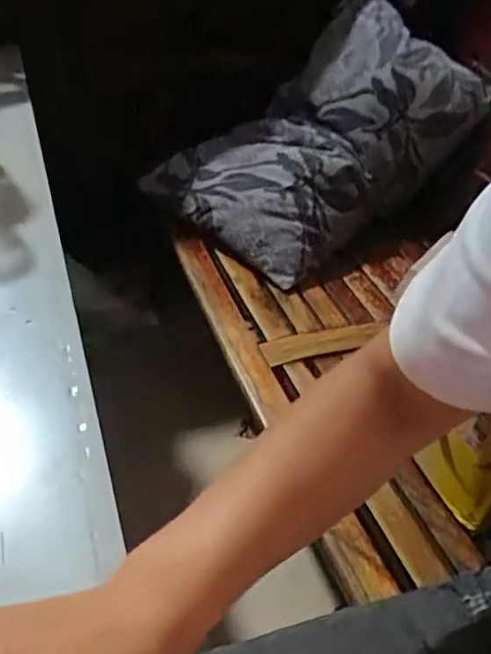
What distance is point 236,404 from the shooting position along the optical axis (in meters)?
1.235

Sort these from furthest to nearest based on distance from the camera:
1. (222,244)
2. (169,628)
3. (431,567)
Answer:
(222,244) → (431,567) → (169,628)

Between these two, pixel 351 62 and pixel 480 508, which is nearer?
pixel 480 508

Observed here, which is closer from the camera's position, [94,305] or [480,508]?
[480,508]

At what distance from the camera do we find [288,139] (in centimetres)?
104.5

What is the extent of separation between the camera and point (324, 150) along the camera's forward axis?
1.049m

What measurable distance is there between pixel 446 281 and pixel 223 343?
23.90 inches

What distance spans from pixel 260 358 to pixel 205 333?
365 mm

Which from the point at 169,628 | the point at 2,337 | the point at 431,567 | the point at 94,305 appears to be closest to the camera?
the point at 169,628

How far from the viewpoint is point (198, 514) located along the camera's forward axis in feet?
1.077

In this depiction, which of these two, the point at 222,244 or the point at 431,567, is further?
the point at 222,244

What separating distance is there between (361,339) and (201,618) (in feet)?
2.101

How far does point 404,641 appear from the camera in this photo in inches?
17.22

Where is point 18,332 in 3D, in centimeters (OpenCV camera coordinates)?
(-17.8, 0.4, 51.5)

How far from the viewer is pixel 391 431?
1.179 ft

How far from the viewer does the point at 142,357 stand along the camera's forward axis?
121.6 centimetres

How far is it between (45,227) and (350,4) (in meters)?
0.769

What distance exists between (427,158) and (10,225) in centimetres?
70.2

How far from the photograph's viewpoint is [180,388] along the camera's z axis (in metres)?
1.219

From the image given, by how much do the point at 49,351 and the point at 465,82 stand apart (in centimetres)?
85.4

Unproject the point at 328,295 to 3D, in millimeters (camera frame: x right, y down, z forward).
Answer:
(129, -50, 998)

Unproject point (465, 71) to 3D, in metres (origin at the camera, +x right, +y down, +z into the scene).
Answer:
(0.361, -0.419, 1.038)

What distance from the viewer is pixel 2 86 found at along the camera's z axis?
35.20 inches
